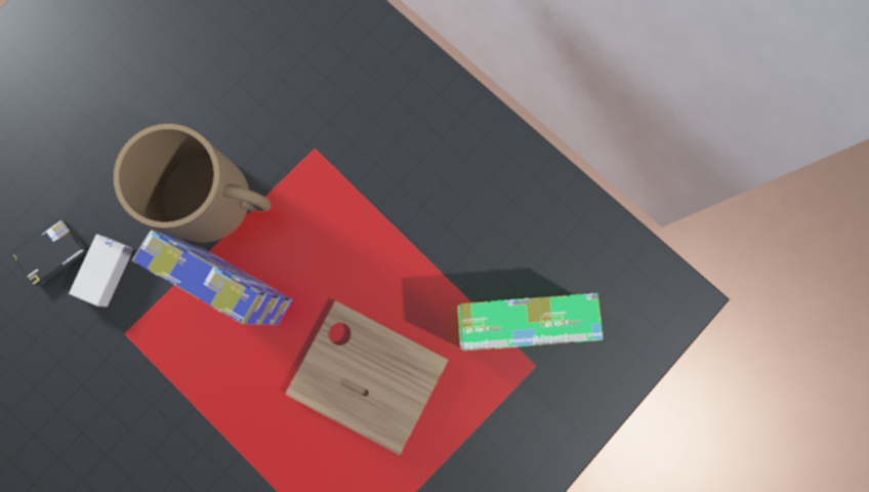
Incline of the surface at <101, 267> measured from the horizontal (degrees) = 0
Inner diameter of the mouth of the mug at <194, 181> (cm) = 7.7
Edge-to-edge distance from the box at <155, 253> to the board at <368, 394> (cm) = 3.7
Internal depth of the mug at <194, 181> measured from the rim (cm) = 10.3
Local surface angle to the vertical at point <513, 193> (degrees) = 90
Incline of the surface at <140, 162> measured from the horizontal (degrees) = 90
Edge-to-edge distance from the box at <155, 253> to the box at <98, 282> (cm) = 5.8
